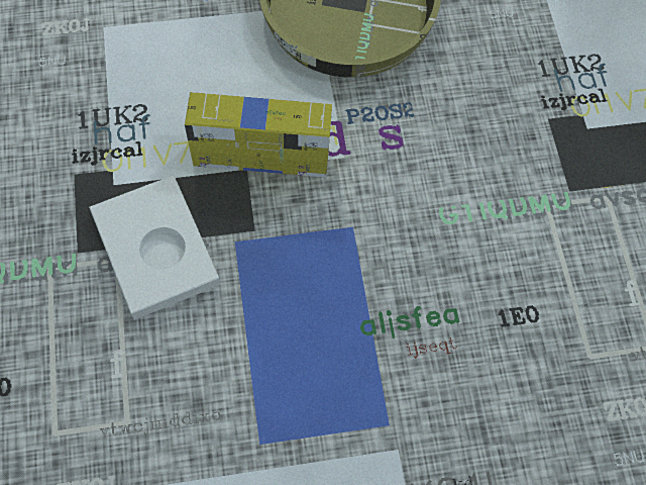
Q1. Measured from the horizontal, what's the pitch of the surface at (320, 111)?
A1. 0°

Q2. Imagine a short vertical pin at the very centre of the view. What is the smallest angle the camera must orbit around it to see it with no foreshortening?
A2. 66°

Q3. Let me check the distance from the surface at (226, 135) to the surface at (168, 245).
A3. 6cm

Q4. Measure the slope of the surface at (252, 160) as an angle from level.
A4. 90°

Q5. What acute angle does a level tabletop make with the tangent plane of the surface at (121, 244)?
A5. 0°

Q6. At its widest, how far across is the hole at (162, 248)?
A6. 2cm

